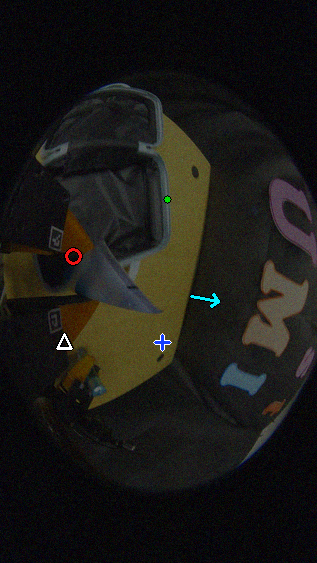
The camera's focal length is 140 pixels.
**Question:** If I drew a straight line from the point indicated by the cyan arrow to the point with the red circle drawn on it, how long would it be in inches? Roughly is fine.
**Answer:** about 22 in

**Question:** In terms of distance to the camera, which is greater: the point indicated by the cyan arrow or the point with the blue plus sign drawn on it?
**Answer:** the point with the blue plus sign drawn on it

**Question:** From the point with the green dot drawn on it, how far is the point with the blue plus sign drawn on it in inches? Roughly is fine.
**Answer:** about 22 in

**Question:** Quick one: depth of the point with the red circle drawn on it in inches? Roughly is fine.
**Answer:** about 3 in

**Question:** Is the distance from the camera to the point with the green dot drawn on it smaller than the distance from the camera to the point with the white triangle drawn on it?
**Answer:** no

